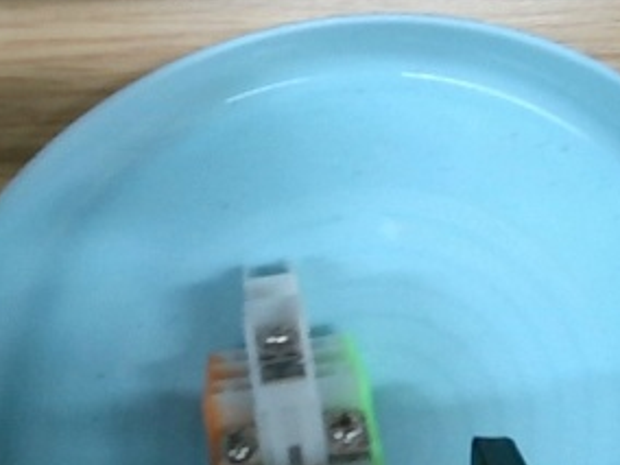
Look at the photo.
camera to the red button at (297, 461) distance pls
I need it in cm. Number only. 15.4
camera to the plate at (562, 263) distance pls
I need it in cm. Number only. 18.6
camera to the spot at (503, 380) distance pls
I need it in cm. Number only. 19.2
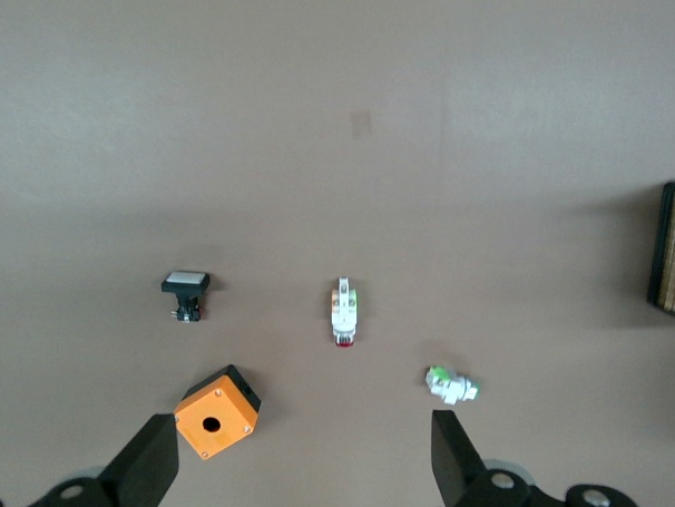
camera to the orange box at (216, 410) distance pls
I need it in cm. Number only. 51.2
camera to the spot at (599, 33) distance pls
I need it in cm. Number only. 47.9
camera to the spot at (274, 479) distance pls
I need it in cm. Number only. 61.0
